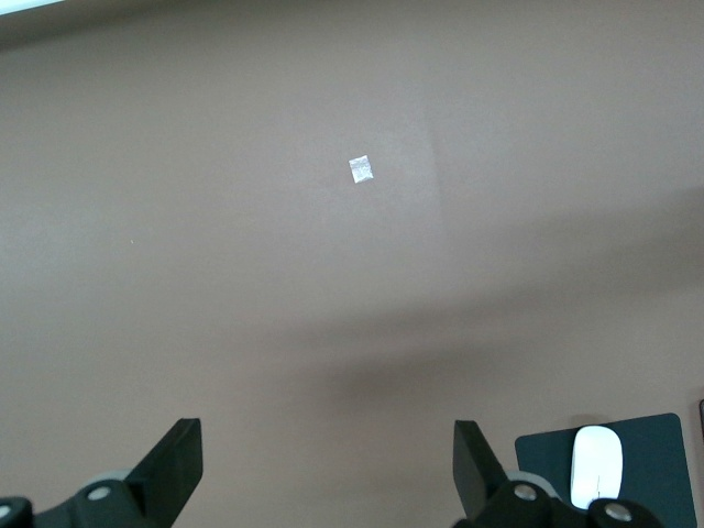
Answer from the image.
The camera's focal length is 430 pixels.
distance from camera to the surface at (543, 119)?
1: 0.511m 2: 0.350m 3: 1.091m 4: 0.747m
1: 0.511m
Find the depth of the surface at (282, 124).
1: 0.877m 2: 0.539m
2: 0.539m
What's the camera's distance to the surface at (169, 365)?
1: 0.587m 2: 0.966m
1: 0.587m
